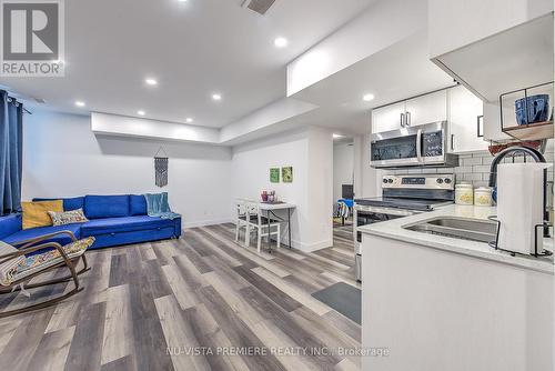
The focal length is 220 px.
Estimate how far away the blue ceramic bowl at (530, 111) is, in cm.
111.3
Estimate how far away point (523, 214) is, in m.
0.800
